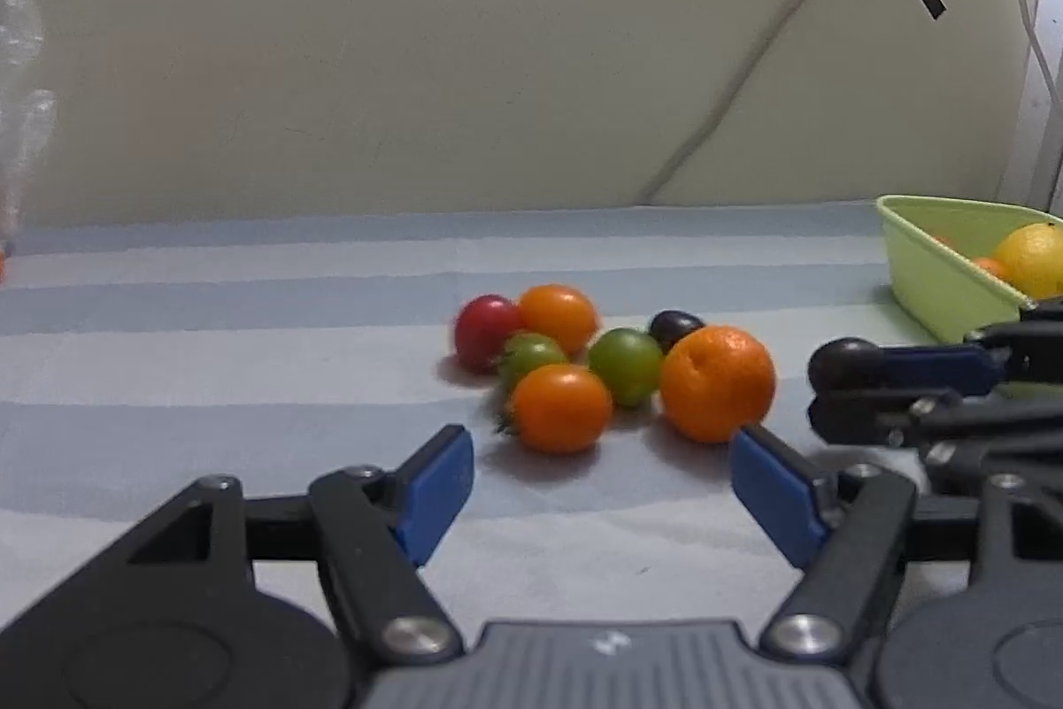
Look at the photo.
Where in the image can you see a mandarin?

(x=717, y=381)

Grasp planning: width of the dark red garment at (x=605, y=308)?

dark red garment not found

